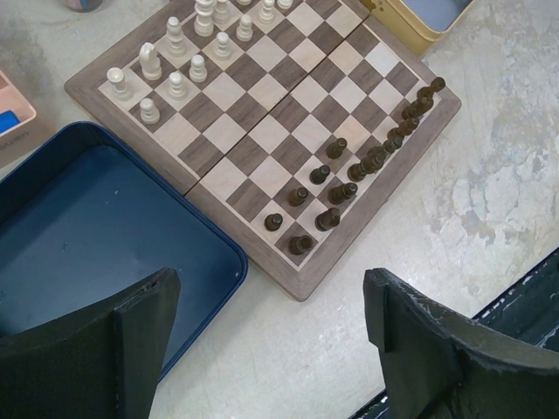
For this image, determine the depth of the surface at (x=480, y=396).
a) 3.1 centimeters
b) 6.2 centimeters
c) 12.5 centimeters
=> b)
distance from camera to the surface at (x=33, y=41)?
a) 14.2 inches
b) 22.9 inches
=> a)
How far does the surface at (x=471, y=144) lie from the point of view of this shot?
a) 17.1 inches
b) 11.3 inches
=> a)
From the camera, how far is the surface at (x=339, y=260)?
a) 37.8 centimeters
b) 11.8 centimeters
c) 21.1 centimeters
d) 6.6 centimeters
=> a)
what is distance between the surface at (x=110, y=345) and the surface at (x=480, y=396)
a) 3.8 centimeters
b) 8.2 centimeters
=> b)
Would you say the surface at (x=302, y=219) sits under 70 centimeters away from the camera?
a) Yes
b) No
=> a)
